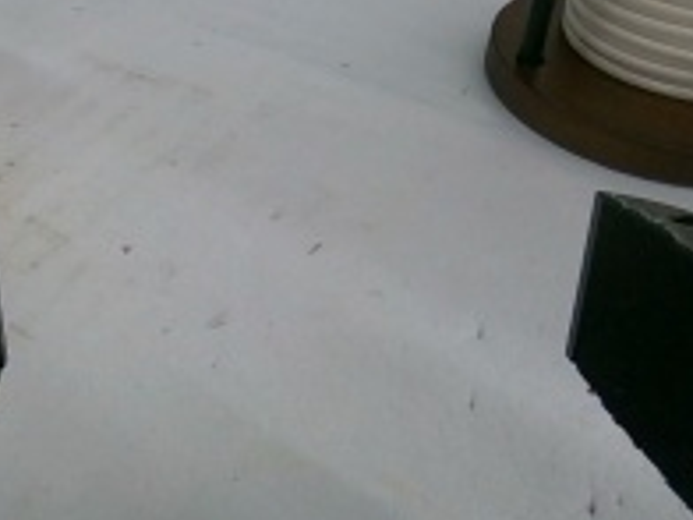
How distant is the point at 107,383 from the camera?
0.149 meters

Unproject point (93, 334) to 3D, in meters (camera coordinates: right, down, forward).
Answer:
(-0.054, 0.016, 0.157)

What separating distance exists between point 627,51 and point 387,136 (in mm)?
69

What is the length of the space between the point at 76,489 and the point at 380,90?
6.08 inches

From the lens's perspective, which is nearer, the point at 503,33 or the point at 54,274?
the point at 54,274

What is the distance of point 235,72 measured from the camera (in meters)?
0.241

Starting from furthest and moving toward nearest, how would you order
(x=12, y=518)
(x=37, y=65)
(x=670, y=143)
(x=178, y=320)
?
(x=37, y=65), (x=670, y=143), (x=178, y=320), (x=12, y=518)

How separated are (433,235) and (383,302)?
27 millimetres

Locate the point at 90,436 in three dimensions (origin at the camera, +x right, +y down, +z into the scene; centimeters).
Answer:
(-4.8, 3.3, 13.9)

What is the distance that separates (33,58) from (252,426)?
158 millimetres

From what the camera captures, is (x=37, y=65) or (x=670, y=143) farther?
(x=37, y=65)

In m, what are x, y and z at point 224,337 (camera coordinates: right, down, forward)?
(-0.026, 0.016, 0.161)

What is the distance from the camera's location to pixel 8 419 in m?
0.139

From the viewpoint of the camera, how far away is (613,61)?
0.230 m

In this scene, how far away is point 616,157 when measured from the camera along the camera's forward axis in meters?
0.217

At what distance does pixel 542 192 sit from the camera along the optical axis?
0.686 ft

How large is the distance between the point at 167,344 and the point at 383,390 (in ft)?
0.148

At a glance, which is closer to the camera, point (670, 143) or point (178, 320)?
point (178, 320)

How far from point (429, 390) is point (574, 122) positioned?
99 millimetres

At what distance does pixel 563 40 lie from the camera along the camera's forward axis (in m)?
0.245

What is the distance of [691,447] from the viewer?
0.093m

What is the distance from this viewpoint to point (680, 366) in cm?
9.4

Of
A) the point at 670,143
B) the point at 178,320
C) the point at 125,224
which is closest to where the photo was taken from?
the point at 178,320
